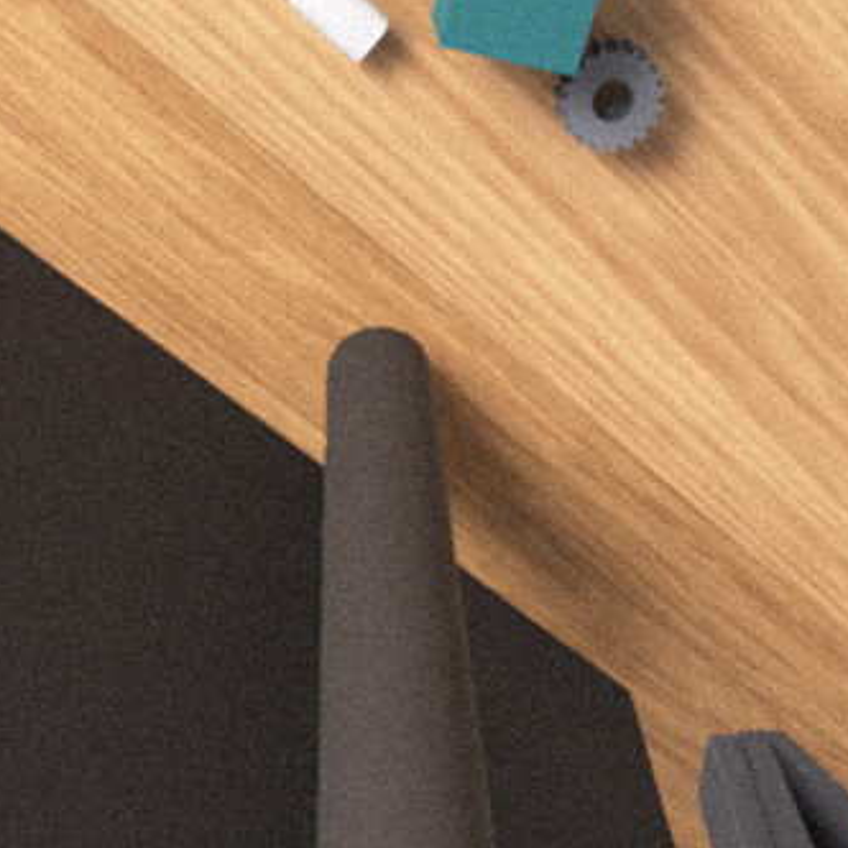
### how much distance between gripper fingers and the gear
Approximately 296 mm.

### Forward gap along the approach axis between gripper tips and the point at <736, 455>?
293 mm along the approach axis.

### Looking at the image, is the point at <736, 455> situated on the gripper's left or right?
My answer: right.

